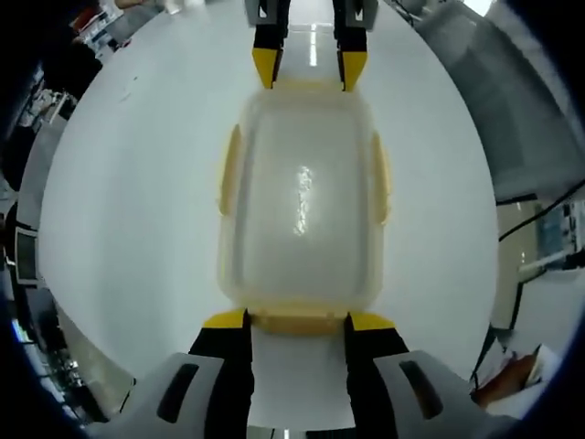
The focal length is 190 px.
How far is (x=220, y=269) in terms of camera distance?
0.148 meters

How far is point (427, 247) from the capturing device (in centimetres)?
14.5

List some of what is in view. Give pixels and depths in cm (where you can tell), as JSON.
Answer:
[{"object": "clear plastic food container", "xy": [300, 197]}, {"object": "white table", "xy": [138, 201], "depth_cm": 16.1}]

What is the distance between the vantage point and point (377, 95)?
0.560 ft

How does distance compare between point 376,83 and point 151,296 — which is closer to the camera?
point 151,296

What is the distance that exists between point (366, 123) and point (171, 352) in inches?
12.15

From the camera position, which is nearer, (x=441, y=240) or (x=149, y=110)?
(x=441, y=240)

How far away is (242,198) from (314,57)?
0.689ft

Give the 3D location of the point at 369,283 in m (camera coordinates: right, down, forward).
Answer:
(0.050, 0.043, 0.124)

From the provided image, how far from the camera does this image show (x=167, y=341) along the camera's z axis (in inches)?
5.43

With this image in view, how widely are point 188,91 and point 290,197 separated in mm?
206

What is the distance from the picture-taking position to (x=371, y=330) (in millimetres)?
78

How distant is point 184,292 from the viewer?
5.74 inches

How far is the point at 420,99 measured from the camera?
17.1 centimetres

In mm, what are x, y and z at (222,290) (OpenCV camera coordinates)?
(-62, 57, 145)

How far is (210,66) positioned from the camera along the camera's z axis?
19.0 cm

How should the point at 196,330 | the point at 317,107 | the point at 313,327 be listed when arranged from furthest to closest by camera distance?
1. the point at 317,107
2. the point at 196,330
3. the point at 313,327

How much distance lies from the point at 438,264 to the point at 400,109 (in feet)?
0.548
